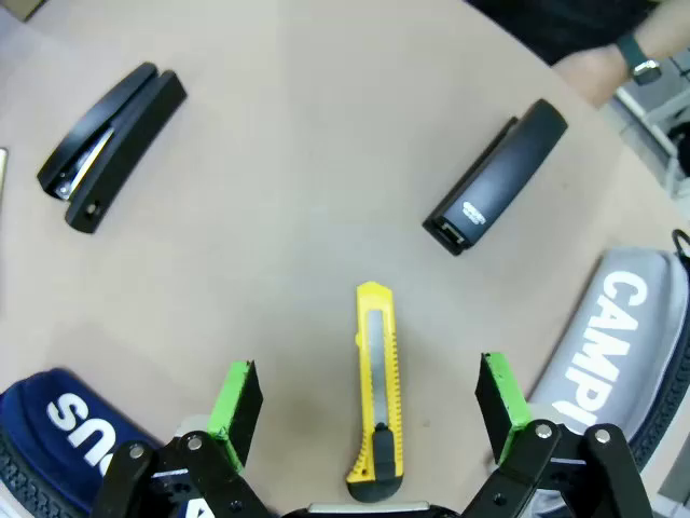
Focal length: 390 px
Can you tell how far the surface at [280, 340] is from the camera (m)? about 0.241 m
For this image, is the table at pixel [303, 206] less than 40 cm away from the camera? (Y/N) Y
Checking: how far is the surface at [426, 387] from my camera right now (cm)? about 24.8 cm
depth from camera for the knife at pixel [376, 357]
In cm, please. about 24.5 cm
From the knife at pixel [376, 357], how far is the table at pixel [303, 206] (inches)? about 4.2 in
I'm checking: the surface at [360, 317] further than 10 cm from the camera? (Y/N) Y
